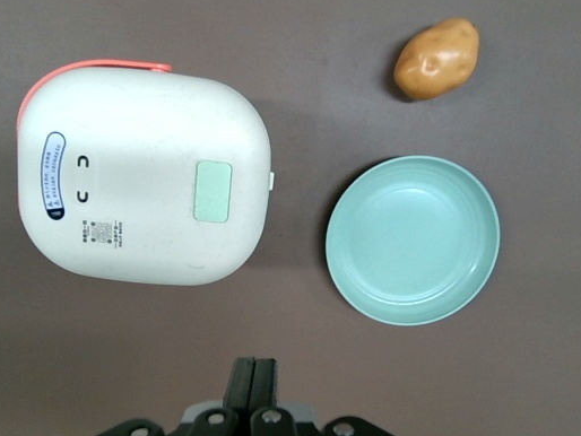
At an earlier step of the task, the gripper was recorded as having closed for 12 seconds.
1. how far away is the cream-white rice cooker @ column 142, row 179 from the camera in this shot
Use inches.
The picture puts the cream-white rice cooker @ column 142, row 179 at a depth of 12.3 inches.
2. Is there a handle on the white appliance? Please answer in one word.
Yes
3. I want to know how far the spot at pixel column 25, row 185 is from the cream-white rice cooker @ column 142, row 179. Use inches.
Straight-line distance, the spot at pixel column 25, row 185 to the cream-white rice cooker @ column 142, row 179: 3.5 inches.
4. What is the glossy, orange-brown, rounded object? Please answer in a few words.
A potato
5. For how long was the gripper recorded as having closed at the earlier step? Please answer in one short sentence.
The gripper was recorded as having closed for 12 seconds.
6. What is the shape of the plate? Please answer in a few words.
Round
